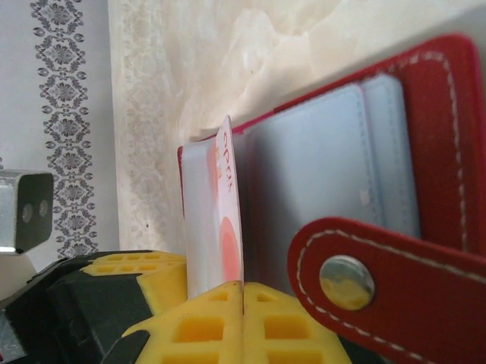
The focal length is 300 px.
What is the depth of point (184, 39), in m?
0.184
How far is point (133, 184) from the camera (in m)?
0.380
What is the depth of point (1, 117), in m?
0.471
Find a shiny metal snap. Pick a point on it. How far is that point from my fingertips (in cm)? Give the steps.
Where the fingertips would meet: pixel (245, 297), depth ≈ 9.3 cm
Shiny metal snap: pixel (347, 282), depth ≈ 5.7 cm
Ahead = object depth - fingertip depth = 5.7 - 9.3 = -3.6 cm
Right of the fingertips ≈ 1.9 cm
Down from the fingertips ≈ -1.7 cm
Straight-line distance = √(ahead² + right² + down²) = √((-3.6)² + 1.9² + (-1.7)²) = 4.4 cm
